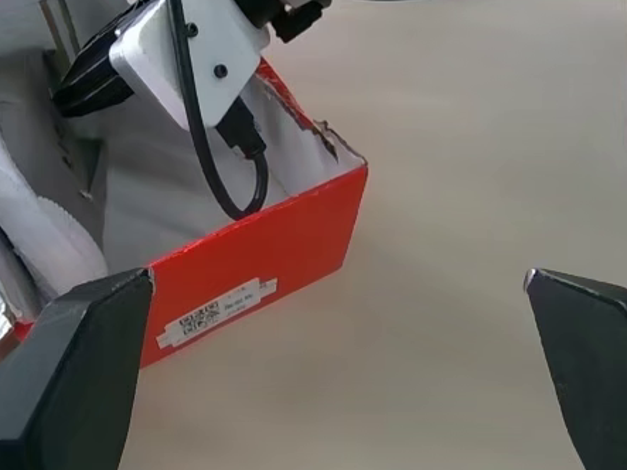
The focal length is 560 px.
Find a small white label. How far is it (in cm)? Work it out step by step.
Pixel: (214, 314)
Edges: (157, 343), (276, 280)
Size in the image = sqrt((276 - 157)^2 + (343 - 280)^2) = 135 px
True size: about 6.2 cm
Distance = focal length * true size / size in the image = 560 * 6.2 / 135 = 25.7 cm
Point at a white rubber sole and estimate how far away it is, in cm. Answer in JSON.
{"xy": [43, 222], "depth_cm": 22.8}
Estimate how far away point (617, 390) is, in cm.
7.7
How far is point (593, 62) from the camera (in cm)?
38.3
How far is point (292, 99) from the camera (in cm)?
25.7
